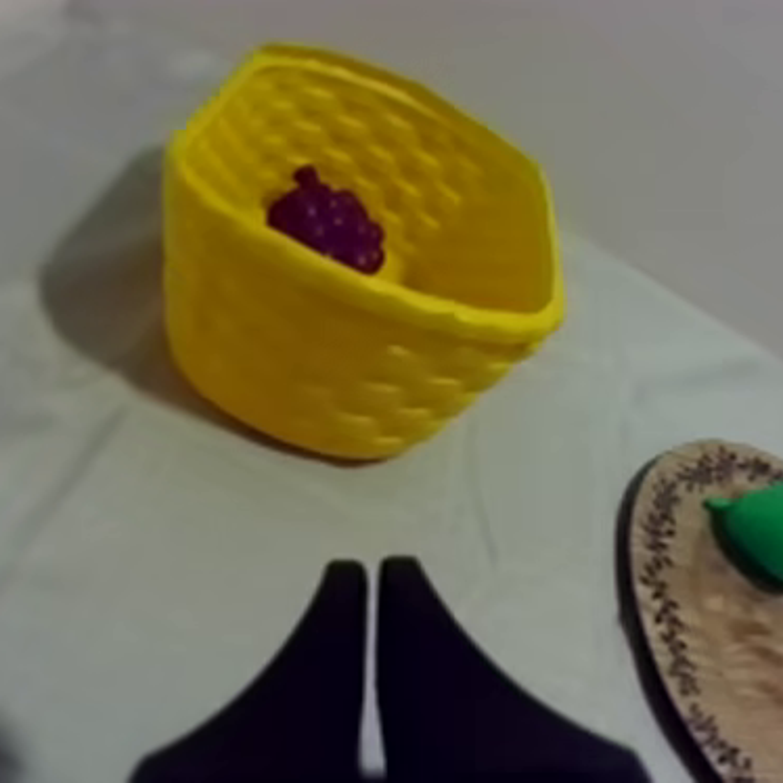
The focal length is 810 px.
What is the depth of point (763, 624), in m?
0.41
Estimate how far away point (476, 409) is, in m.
0.47
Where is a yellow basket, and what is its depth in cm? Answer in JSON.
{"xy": [342, 373], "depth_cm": 34.0}
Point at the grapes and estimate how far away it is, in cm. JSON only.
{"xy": [323, 214], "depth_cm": 44.4}
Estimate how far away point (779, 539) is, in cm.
43.0
